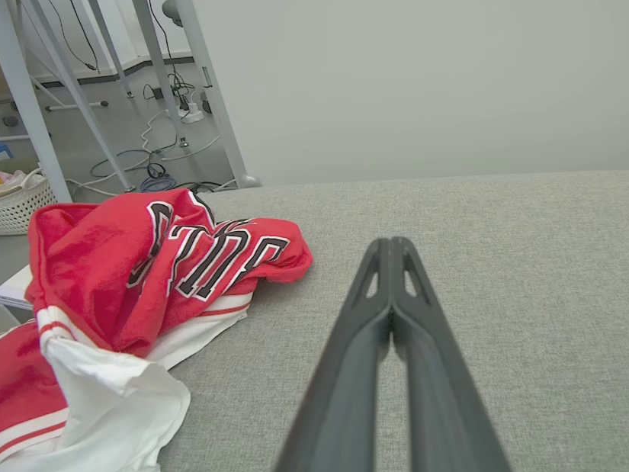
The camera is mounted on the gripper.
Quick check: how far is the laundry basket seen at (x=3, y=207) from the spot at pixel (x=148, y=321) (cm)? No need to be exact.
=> 120 centimetres.
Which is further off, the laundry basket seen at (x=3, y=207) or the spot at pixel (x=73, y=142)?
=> The spot at pixel (x=73, y=142).
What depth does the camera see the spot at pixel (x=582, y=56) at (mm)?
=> 499 millimetres.
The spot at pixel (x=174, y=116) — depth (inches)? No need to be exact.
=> 64 inches.
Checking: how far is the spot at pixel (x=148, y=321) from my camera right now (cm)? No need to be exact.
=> 26 centimetres.
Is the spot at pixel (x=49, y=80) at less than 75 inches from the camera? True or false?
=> False.
